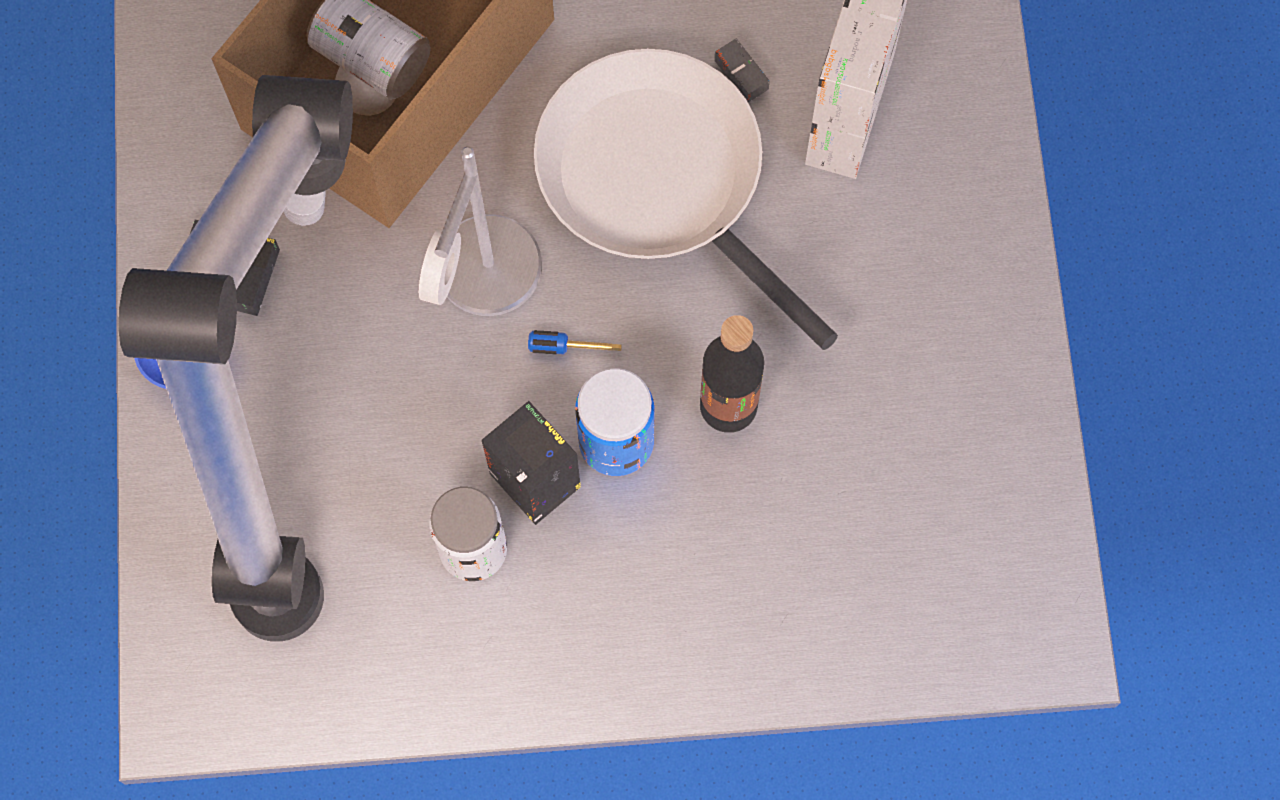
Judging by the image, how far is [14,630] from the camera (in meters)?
3.080

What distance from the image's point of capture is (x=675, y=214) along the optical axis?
2.353 m

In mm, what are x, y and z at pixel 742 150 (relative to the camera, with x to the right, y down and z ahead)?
(109, -265, 2359)

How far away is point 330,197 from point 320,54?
0.168 m

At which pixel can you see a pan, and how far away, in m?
[658, 164], 2.370 m

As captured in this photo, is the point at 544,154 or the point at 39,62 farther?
the point at 39,62

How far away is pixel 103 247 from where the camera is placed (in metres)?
3.253

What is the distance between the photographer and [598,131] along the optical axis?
2.382 m

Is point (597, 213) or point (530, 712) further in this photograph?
point (597, 213)

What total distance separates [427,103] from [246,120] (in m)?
0.229

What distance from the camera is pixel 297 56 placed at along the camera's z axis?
2389 millimetres

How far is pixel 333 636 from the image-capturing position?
2.220m

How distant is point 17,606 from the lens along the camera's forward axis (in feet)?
10.139

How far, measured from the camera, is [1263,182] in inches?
129.03

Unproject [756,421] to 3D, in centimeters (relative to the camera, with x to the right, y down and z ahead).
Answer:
(12.0, 2.2, 228.7)

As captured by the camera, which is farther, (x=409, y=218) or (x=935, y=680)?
(x=409, y=218)

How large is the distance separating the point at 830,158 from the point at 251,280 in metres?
0.619

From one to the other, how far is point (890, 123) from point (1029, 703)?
25.13 inches
